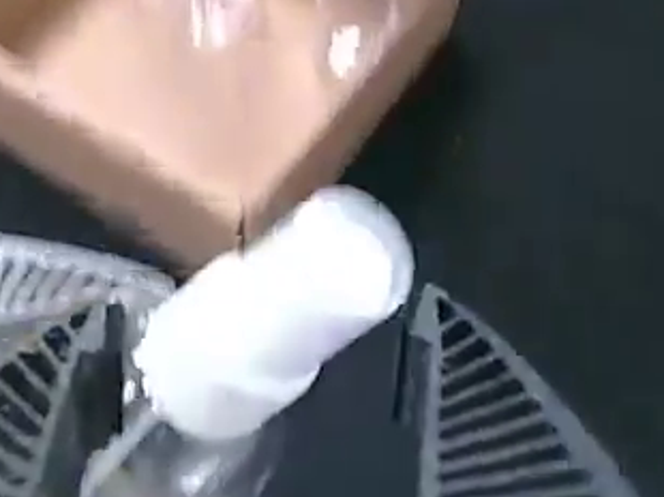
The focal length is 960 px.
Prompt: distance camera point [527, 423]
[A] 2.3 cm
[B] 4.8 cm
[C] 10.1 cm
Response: C

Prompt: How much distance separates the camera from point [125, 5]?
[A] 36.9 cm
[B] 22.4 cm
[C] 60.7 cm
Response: A

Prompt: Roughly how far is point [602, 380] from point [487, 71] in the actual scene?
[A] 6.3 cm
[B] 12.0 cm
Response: B

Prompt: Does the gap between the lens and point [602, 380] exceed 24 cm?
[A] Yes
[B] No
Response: A

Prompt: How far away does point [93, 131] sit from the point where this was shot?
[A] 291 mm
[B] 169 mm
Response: A

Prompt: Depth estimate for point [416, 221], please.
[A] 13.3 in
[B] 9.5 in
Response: A

